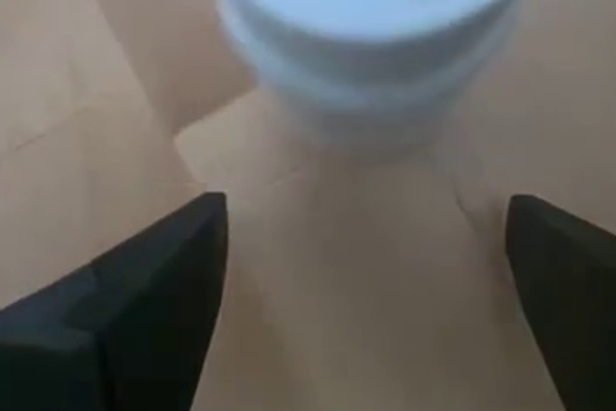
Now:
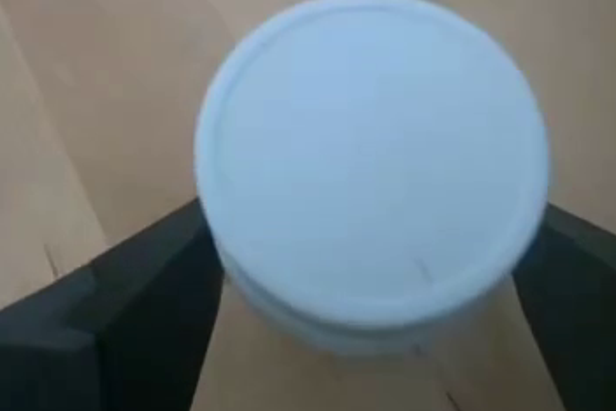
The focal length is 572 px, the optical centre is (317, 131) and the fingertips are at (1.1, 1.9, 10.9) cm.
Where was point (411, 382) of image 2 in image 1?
[421, 185]
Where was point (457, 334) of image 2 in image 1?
[461, 127]
